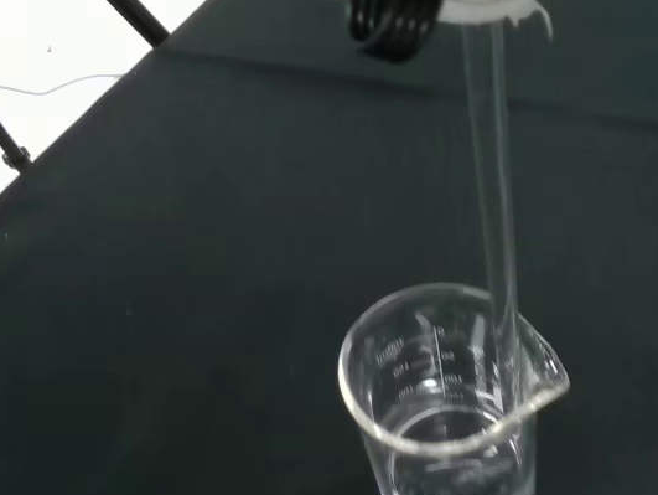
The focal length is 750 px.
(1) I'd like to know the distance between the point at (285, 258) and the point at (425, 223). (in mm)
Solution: 82 mm
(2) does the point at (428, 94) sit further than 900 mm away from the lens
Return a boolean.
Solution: False
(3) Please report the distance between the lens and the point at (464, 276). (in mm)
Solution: 397 mm
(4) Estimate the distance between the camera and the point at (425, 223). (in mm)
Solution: 428 mm
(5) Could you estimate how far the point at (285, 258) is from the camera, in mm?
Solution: 430 mm
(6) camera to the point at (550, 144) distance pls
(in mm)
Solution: 452 mm
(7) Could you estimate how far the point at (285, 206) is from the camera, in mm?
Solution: 460 mm
